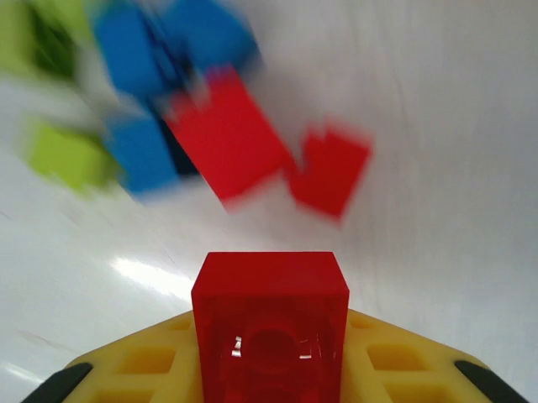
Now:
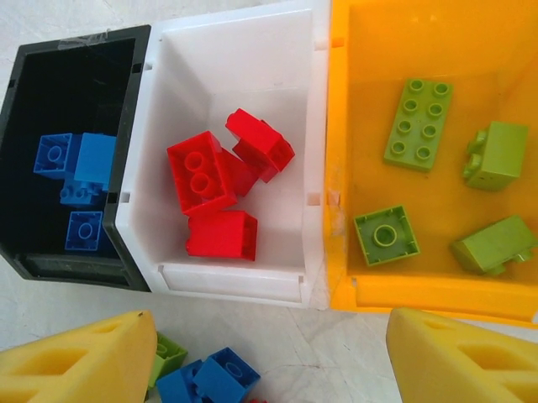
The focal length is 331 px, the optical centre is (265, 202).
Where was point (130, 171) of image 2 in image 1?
out of view
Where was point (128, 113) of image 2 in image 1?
out of view
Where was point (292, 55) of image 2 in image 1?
out of view
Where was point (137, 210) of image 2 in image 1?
out of view
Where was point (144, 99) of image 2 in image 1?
out of view
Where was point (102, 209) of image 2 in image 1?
out of view
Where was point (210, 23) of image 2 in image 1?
out of view
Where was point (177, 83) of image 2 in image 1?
out of view
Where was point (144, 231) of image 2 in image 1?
out of view
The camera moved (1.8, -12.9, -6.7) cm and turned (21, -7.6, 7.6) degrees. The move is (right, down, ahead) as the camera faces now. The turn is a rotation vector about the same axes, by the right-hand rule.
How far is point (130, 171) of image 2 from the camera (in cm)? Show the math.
In image 1: out of view, so can't triangulate
Depth by eye ≈ 20.0 cm
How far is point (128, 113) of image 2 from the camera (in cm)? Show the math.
In image 1: out of view, so can't triangulate
Depth by eye ≈ 21.1 cm
